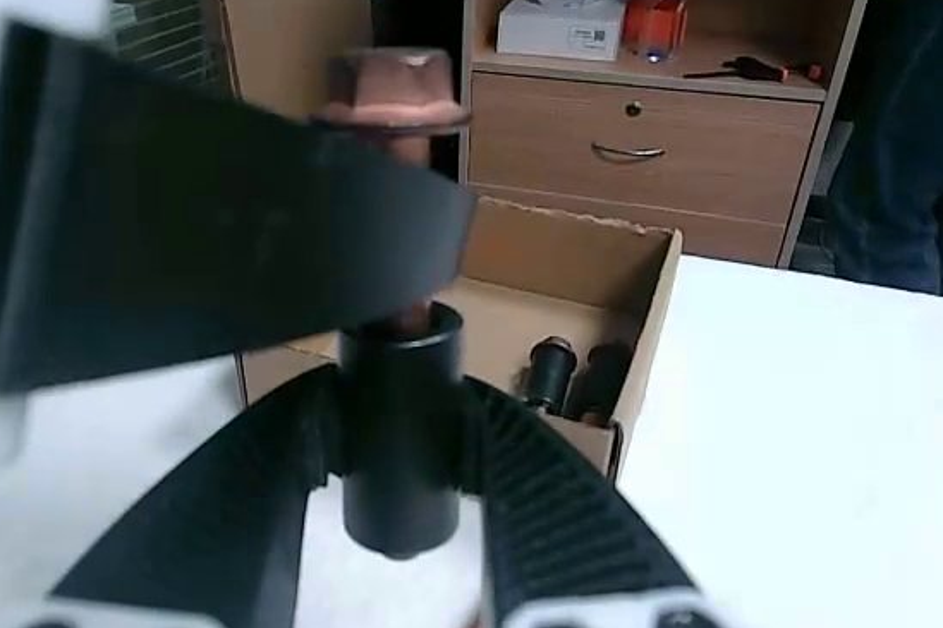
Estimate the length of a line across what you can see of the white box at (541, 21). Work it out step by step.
True size ≈ 18.4 cm
Opposite edges: (498, 19), (622, 27)
Apparent size = √((622 - 498)² + (27 - 19)²) = 124 px
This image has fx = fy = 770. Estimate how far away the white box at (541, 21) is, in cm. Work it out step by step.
Distance from the camera = focal length × true size / apparent size = 770 × 18.4 / 124 = 114.3 cm
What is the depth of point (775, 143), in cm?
108.8
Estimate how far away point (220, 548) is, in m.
0.09
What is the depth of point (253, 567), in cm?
8.7
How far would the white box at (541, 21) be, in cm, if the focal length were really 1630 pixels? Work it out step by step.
Distance from the camera = focal length × true size / apparent size = 1630 × 18.4 / 124 = 241.9 cm
